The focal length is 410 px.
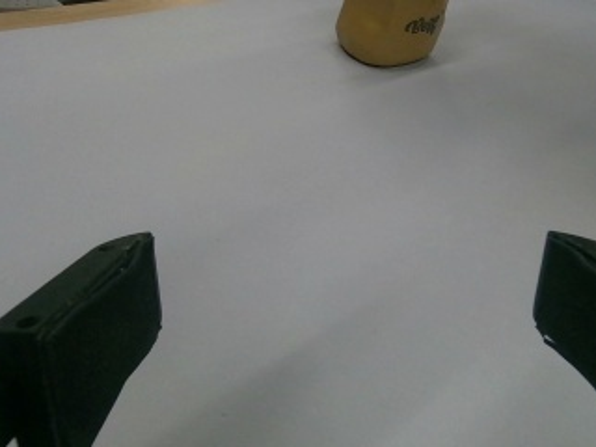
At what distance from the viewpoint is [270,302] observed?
6.52 inches

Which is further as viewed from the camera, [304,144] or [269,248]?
[304,144]

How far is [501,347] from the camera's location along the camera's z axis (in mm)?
160

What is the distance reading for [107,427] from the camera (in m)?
0.128

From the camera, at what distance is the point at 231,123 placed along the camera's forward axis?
250 mm

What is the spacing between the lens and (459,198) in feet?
0.723

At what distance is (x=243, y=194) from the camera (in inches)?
8.19

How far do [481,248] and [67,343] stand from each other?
0.184 m

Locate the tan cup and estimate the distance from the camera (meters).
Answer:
[390, 32], 0.298 meters

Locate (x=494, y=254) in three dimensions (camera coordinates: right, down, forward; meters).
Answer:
(0.096, 0.015, 0.194)

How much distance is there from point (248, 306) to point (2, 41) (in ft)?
0.946

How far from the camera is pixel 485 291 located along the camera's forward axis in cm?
17.9

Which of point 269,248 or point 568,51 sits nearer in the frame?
point 269,248

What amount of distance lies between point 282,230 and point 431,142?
0.124 meters

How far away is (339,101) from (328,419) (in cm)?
21.0

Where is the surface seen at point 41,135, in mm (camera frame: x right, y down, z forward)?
(-143, -50, 227)

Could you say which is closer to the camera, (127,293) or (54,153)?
(127,293)

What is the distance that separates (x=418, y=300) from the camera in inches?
6.78
